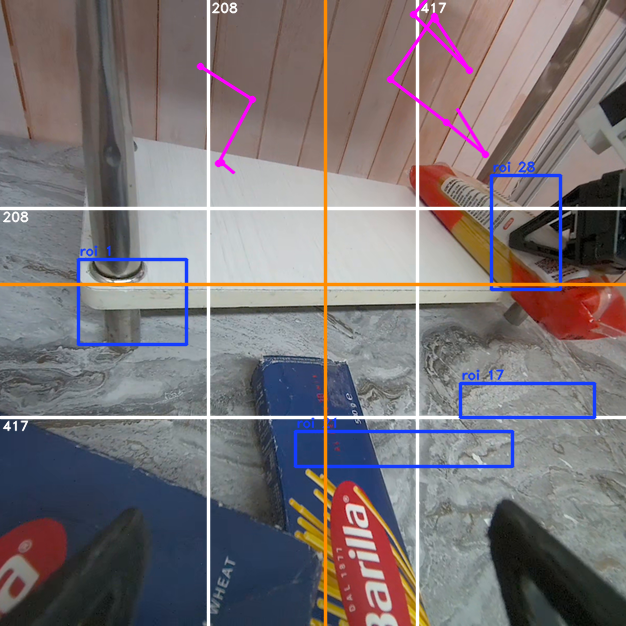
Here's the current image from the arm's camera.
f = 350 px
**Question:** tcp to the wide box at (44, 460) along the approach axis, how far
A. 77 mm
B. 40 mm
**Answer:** B

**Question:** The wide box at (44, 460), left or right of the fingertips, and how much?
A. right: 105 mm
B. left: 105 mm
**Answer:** B

